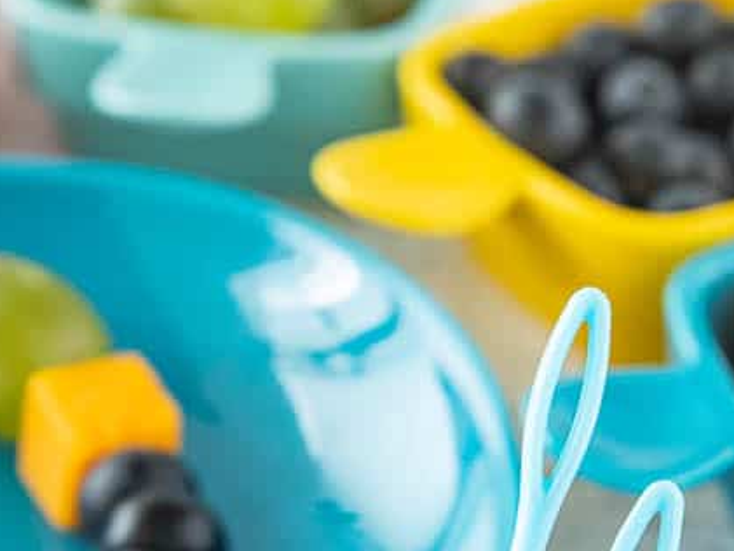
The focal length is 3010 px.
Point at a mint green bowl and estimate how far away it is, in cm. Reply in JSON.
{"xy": [204, 65], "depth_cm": 52.4}
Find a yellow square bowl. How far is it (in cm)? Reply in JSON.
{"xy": [602, 231], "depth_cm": 48.0}
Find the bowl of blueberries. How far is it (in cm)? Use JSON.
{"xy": [645, 131], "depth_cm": 50.1}
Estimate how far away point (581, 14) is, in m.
0.55
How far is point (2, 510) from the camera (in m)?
0.48
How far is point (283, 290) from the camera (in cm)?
50.2
